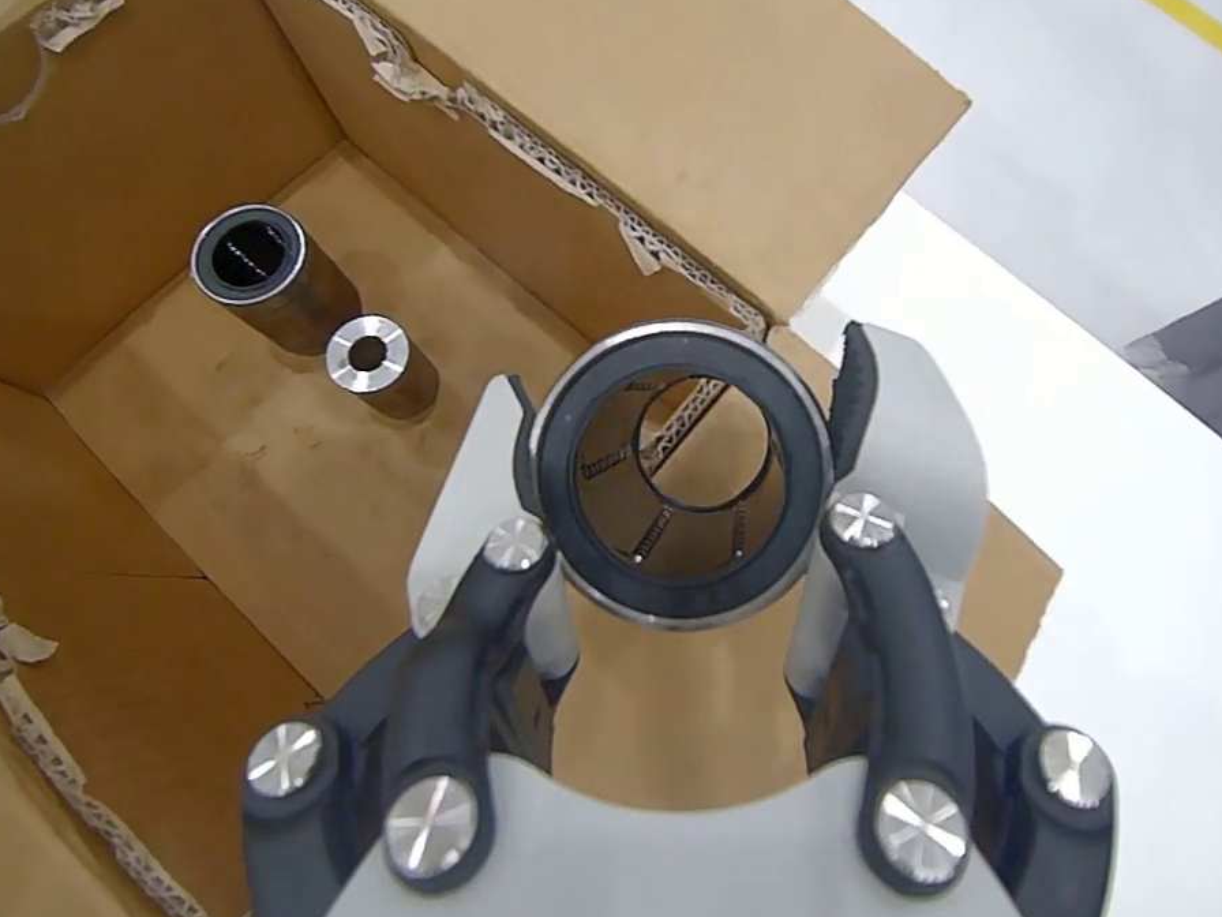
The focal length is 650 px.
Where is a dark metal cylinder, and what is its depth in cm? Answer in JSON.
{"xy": [276, 299], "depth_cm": 29.2}
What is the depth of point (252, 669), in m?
0.277
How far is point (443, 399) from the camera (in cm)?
34.9
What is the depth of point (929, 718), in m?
0.066
